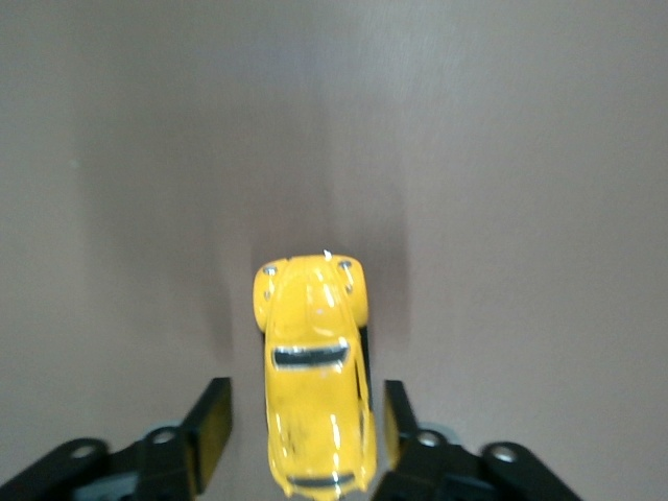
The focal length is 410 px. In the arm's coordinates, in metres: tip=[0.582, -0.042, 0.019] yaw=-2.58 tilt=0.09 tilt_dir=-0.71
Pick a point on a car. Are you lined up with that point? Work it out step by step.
Car: pixel (312, 376)
Where the gripper would land: (310, 399)
Gap right in the picture ~ 0.003 m
Gap up in the picture ~ 0.017 m
Picture right, in the arm's axes = (cos(yaw), sin(yaw)) = (cos(-2.58), sin(-2.58)) = (-0.846, -0.533)
Picture up, in the arm's axes = (-sin(yaw), cos(yaw)) = (0.533, -0.846)
Move = gap right * picture right + gap up * picture up = 0.003 * (-0.846, -0.533) + 0.017 * (0.533, -0.846) = (0.007, -0.016) m
New position = tip + move = (0.582, -0.042) + (0.007, -0.016) = (0.589, -0.058) m
Length of the move = sqrt(0.007**2 + (-0.016)**2) = 0.017 m
Lined up (within 0.02 m)? 0.017 < 0.02, so yes
